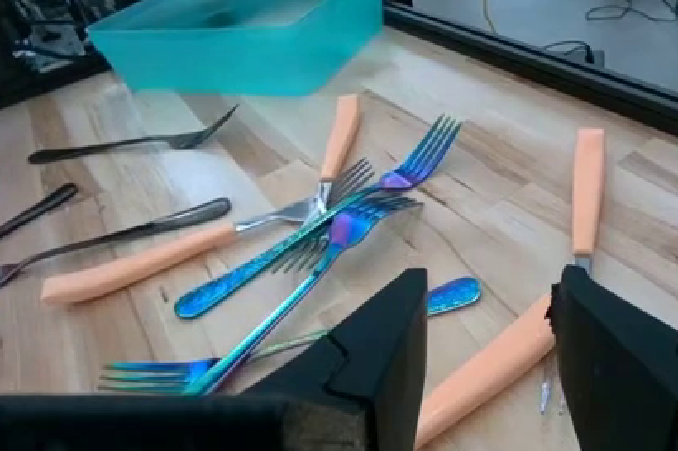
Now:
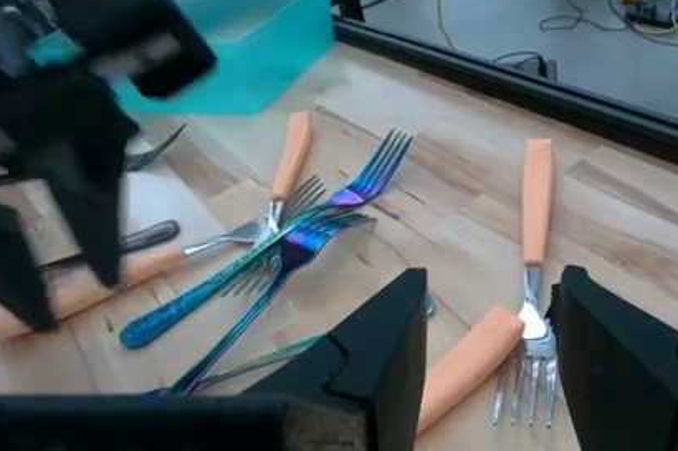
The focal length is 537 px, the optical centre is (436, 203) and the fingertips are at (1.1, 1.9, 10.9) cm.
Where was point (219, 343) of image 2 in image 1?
[268, 319]
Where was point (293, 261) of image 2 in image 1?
[341, 242]
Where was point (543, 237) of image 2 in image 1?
[593, 228]
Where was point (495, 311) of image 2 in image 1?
[542, 300]
